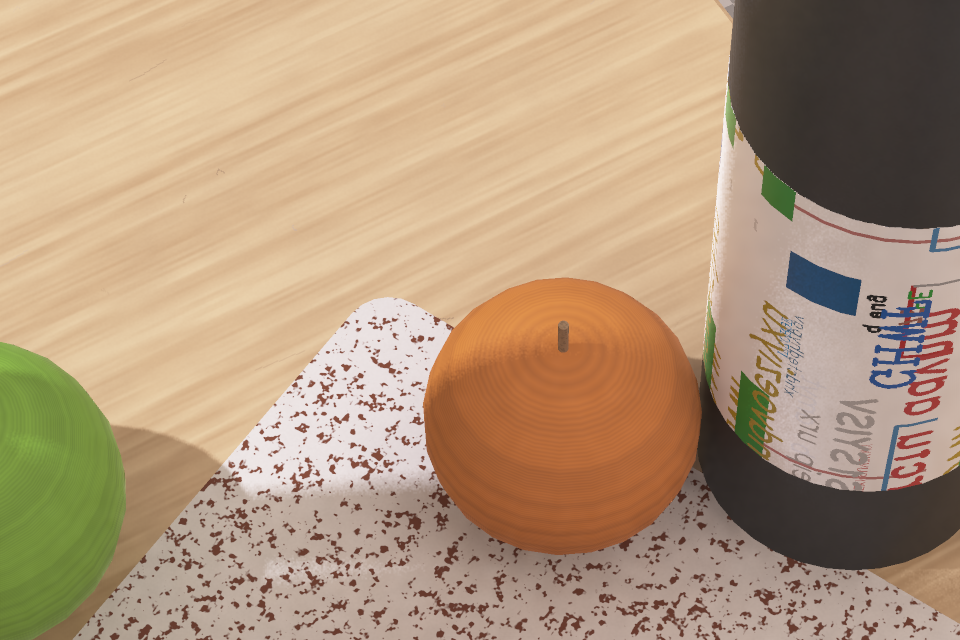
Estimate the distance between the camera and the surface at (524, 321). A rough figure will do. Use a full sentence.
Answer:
From the viewpoint of this photo, the surface at (524, 321) is 70 centimeters away.
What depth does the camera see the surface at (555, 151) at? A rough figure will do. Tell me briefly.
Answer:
The surface at (555, 151) sits 81 centimeters from the camera.
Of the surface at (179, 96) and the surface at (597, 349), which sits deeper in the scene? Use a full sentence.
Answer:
Depth comparison of the surface at (179, 96) and the surface at (597, 349): the farther is the surface at (179, 96).
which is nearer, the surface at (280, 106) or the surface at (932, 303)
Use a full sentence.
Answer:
Between the surface at (932, 303) and the surface at (280, 106), the nearer to the camera turns out to be the surface at (932, 303).
